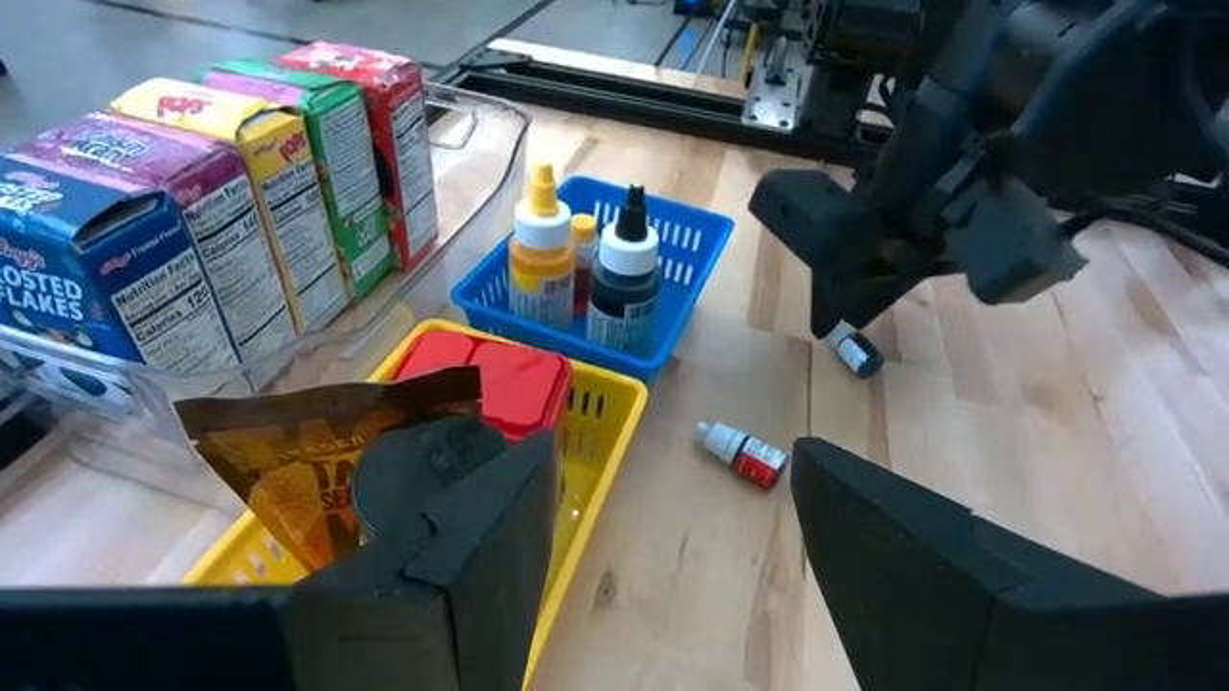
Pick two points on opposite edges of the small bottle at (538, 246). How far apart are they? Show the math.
Actual size: about 3.1 cm
Edge pixels: (509, 246), (573, 246)
Size in the image = 573 - 509 = 64 px
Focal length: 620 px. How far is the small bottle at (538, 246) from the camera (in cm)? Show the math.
Distance = focal length * actual size / size in the image = 620 * 3.1 / 64 = 30.0 cm
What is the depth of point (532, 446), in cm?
10.0
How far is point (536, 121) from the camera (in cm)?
60.5
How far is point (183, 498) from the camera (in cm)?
27.7
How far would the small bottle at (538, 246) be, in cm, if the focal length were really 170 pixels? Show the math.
Distance = focal length * actual size / size in the image = 170 * 3.1 / 64 = 8.2 cm
